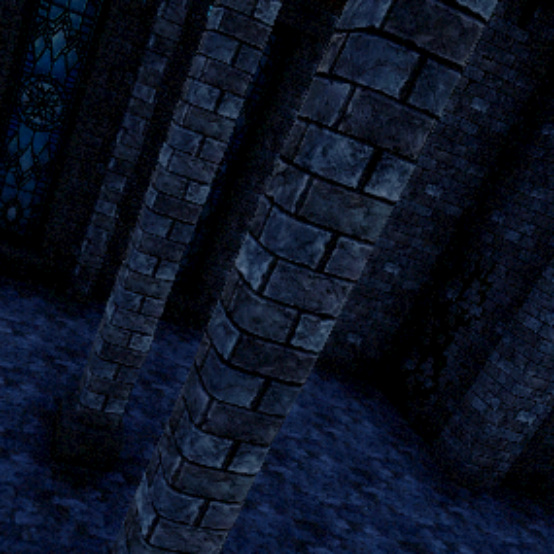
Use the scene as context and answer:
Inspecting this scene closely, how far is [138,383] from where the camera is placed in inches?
352

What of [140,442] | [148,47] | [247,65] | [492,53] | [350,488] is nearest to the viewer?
[247,65]

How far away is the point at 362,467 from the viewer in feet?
31.6

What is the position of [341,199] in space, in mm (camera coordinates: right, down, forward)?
(263, -344, 3033)

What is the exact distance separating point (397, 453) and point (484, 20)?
8.75 meters

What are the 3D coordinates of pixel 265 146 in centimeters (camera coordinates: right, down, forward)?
(-30, -221, 1120)

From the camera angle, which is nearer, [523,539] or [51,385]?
[51,385]

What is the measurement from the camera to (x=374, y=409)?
39.9ft

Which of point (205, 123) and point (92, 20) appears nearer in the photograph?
point (205, 123)

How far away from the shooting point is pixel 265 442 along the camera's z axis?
11.2 feet

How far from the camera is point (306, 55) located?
35.7 ft

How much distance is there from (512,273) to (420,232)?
1.82 metres

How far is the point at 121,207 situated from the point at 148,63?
7.80ft

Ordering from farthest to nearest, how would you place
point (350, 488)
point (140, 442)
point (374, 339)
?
point (374, 339), point (350, 488), point (140, 442)

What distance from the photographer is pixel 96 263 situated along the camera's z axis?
10.7m

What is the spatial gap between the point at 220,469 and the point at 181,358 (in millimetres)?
7234

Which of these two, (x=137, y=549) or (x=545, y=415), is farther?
(x=545, y=415)

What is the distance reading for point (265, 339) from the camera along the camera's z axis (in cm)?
317

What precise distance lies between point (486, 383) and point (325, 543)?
447 cm

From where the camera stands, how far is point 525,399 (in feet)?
33.7

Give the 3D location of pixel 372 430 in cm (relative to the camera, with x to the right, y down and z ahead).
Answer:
(156, 270, 1114)

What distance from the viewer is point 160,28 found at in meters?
9.73

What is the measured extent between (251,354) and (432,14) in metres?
1.67
